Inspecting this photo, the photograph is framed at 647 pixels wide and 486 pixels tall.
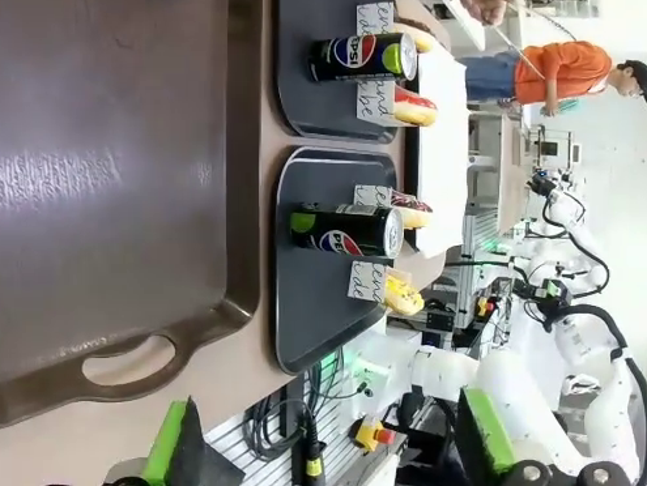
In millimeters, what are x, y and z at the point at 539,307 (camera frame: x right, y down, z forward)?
(547, 157, 1103)

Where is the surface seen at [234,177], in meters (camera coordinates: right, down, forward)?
(-0.079, -0.060, 0.416)

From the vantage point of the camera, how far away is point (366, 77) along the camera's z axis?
0.496m

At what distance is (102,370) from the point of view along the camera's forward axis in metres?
0.307

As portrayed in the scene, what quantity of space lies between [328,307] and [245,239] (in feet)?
0.747

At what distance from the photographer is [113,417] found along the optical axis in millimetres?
320

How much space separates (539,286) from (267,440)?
738 mm

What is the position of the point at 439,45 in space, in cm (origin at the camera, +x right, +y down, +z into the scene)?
(24.0, -40.7, 89.4)

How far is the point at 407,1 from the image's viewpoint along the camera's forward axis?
0.778 meters

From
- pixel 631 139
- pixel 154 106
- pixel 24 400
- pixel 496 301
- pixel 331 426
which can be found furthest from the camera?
pixel 631 139

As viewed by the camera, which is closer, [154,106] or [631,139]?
[154,106]

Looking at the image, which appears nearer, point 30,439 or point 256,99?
point 30,439

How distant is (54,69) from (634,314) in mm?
4953

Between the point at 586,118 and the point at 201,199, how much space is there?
4.525m

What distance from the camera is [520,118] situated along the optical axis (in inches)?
112.75

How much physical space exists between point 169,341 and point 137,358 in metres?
0.033

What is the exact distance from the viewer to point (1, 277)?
9.34 inches

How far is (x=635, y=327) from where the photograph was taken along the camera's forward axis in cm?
392.7

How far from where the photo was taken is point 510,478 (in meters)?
0.088

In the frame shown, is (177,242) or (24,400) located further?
(177,242)

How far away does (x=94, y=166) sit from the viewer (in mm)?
291

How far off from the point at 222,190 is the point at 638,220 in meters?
4.588

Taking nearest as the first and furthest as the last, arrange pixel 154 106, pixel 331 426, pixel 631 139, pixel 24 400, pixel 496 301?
pixel 24 400 → pixel 154 106 → pixel 331 426 → pixel 496 301 → pixel 631 139
